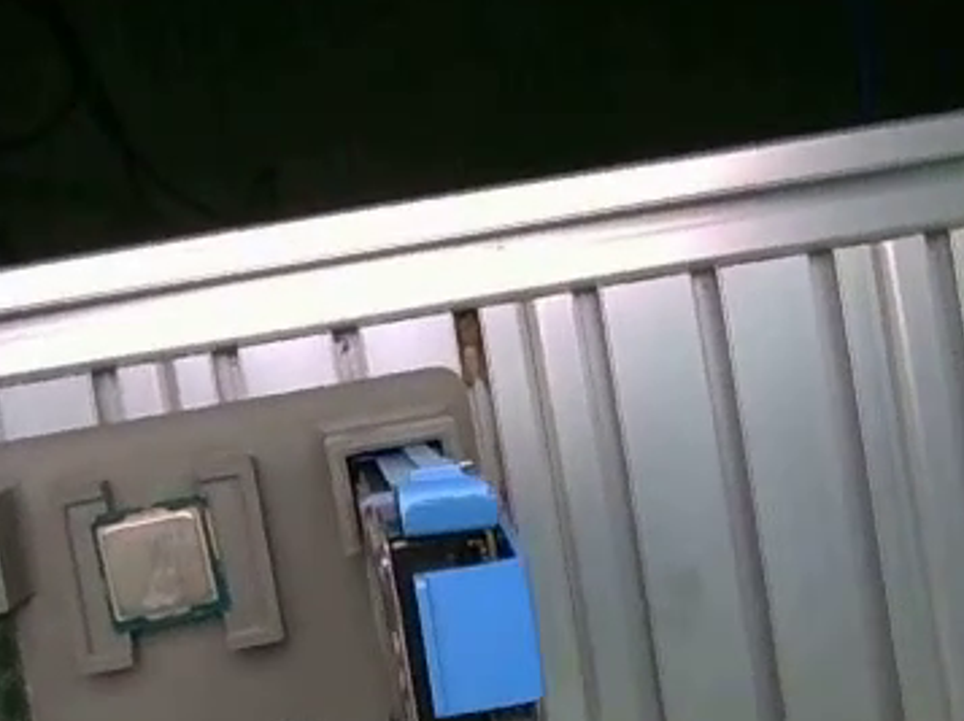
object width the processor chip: 0.03 m
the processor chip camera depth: 0.33 m
